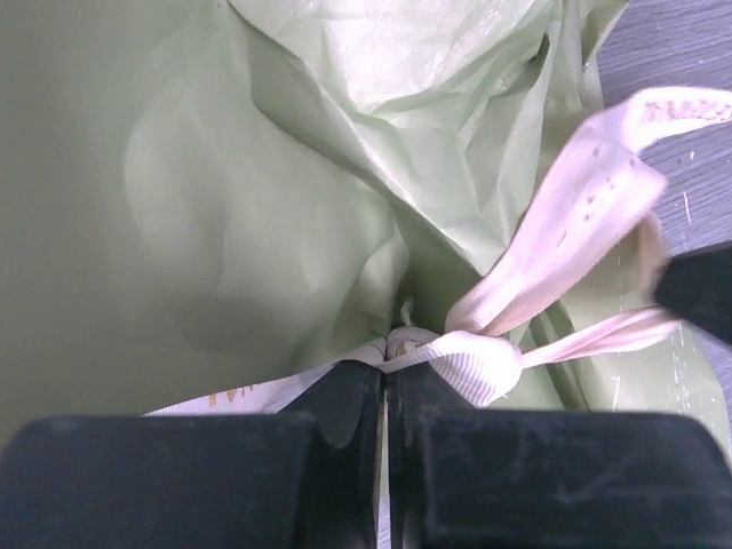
> Work out how far the surface at <532, 303> is from the surface at <313, 110>. Answer in cm. Answer in JSON.
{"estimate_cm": 5.8}
> Camera distance of the surface at <219, 132>? Answer in cm. Answer in JSON.
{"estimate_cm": 14.8}
> Say the depth of the surface at <244, 268>. Answer in cm. Answer in JSON.
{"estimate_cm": 15.4}
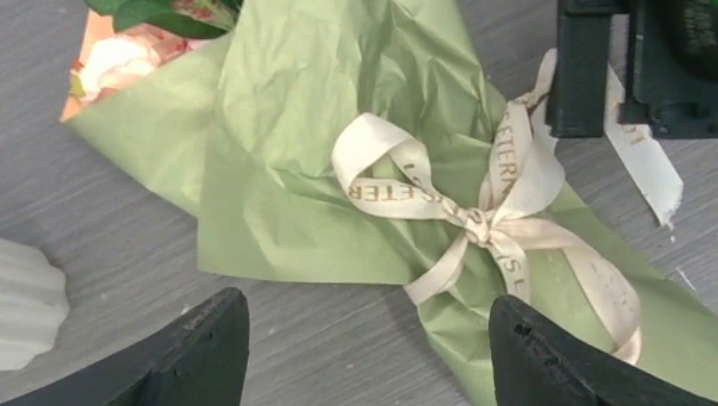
> Work out how far the surface at <213, 368> is from the surface at <191, 2>. Answer in cm. Answer in JSON.
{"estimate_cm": 29.1}
> Camera distance of the surface at <206, 240>? Answer in cm. Answer in JSON.
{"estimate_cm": 30.2}
> Say the depth of the surface at <349, 179>. Answer in cm. Answer in JSON.
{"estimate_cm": 28.6}
